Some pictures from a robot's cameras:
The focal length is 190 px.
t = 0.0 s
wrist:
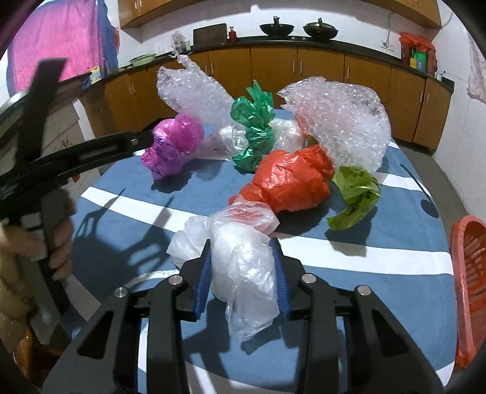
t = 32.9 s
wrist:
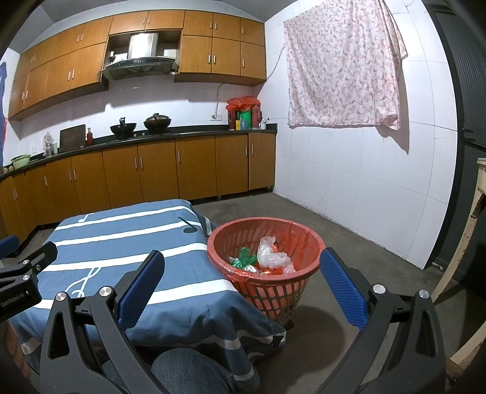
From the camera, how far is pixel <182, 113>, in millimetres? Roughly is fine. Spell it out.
two thousand one hundred twenty-seven millimetres
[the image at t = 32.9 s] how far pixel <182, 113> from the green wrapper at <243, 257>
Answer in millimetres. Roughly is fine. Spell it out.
two thousand two hundred three millimetres
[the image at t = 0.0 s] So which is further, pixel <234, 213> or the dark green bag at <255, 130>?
the dark green bag at <255, 130>
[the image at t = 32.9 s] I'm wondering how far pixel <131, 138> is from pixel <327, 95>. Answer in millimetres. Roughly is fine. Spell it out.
one thousand eight hundred seventy-eight millimetres
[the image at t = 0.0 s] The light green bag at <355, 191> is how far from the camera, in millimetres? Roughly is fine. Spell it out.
one hundred twenty-two millimetres
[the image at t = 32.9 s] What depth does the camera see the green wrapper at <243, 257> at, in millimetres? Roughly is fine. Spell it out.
four hundred fifty-seven millimetres
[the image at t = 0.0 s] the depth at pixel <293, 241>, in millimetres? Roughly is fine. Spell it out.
one hundred sixty-three millimetres
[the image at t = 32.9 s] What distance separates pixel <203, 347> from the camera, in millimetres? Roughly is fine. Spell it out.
two hundred fifty-eight millimetres
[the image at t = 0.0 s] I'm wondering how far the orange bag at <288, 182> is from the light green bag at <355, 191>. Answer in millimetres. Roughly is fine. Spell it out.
fifty-four millimetres
